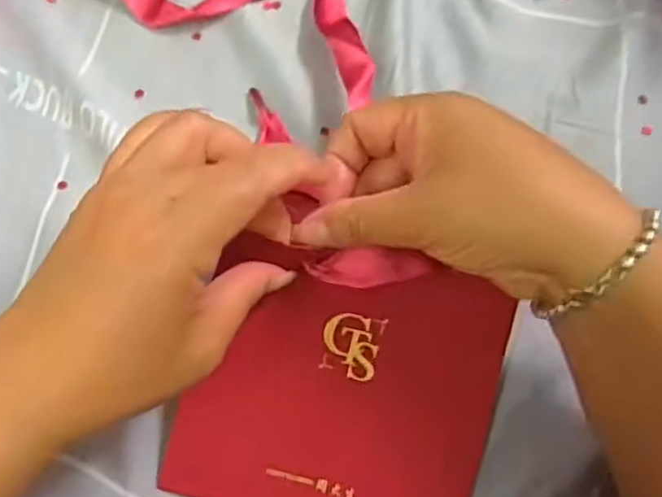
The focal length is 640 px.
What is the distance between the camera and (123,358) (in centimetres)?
20.6

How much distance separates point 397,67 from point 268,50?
0.240ft

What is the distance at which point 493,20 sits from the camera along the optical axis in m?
0.377

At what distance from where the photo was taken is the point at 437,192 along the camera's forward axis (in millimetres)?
248

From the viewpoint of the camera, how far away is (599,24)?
37.9 cm

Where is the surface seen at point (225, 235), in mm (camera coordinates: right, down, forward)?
(-35, -4, 209)

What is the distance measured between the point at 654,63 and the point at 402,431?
252 millimetres

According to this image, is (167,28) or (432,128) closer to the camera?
(432,128)

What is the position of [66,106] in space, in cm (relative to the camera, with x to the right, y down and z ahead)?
(-14.7, -7.9, 34.5)

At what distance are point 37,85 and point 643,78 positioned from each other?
340 millimetres

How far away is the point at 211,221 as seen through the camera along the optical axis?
206 mm

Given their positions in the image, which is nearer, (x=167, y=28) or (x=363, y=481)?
(x=363, y=481)

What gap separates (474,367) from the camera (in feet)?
0.995

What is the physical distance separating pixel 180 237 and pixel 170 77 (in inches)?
7.25

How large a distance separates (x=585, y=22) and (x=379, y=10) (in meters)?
0.118

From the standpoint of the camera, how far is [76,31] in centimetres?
36.0

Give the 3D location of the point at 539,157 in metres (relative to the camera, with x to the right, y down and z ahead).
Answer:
(0.077, -0.034, 0.244)

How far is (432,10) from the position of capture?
0.376 metres

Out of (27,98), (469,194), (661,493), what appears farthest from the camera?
(27,98)

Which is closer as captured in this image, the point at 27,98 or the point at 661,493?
the point at 661,493

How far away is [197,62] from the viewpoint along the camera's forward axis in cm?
36.1

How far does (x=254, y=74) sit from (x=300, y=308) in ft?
0.476

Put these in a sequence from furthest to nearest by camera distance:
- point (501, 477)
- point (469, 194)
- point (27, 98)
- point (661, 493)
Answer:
1. point (27, 98)
2. point (501, 477)
3. point (661, 493)
4. point (469, 194)
